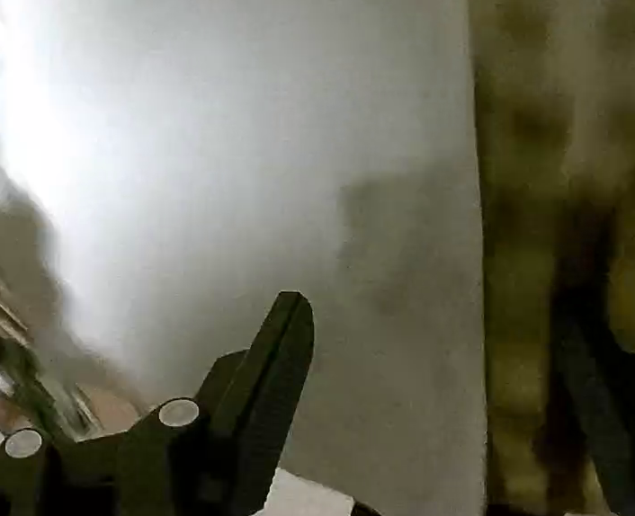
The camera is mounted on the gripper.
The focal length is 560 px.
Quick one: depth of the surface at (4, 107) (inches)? 9.2 inches
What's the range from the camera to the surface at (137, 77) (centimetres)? 18.1 centimetres
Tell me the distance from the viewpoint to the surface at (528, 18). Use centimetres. 10.4 centimetres
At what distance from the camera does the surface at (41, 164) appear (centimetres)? 23.6 centimetres
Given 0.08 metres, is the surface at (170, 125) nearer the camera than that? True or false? False
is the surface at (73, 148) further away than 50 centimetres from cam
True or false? False
